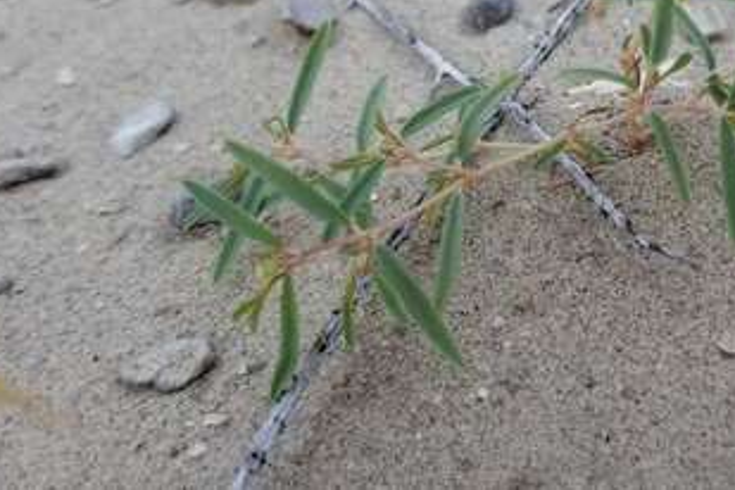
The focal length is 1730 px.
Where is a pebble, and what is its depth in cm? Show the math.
Location: (170, 365)
Opposite edges: (120, 379), (215, 353)
Size in the image = sqrt((215 - 120)^2 + (379 - 353)^2) = 98 px
Physical size ≈ 1.6 cm
Depth = focal length * physical size / size in the image = 1730 * 1.6 / 98 = 28.2 cm
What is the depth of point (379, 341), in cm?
28.2
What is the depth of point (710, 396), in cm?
27.3
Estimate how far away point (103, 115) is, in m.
0.350
